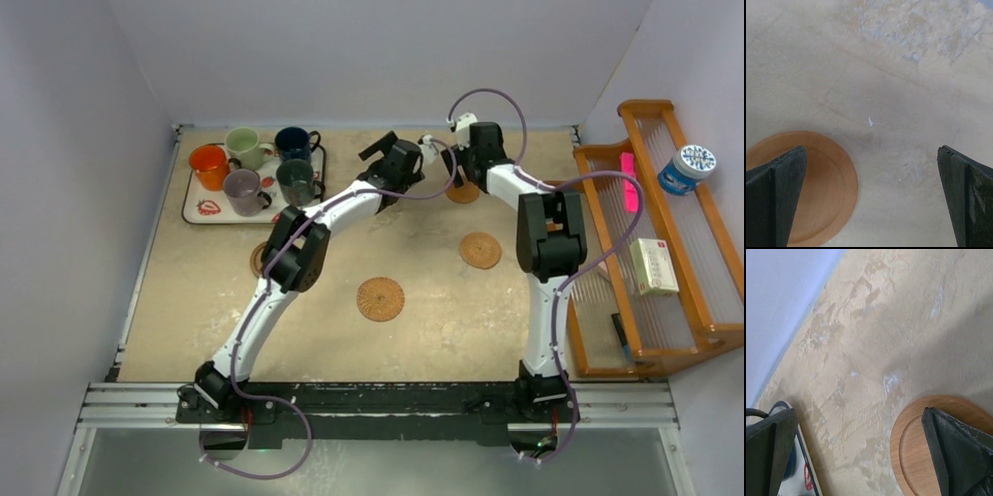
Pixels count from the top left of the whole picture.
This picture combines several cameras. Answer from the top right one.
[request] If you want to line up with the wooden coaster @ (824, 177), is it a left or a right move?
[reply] Left.
